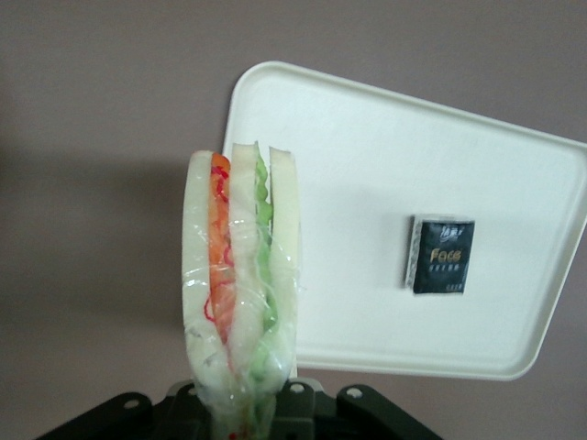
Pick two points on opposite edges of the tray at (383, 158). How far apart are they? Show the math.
Physical size ≈ 27.3 cm
Edges: (352, 369), (424, 100)
Size in pixels = √((424 - 352)² + (369 - 100)²) = 278 px
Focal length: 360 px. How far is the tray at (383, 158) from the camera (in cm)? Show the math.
Distance = focal length · physical size / size in pixels = 360 · 27.3 / 278 = 35.4 cm
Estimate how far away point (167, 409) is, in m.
0.106
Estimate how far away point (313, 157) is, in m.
0.314
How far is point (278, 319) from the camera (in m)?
0.141
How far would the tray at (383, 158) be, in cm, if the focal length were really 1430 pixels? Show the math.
Distance = focal length · physical size / size in pixels = 1430 · 27.3 / 278 = 140.4 cm
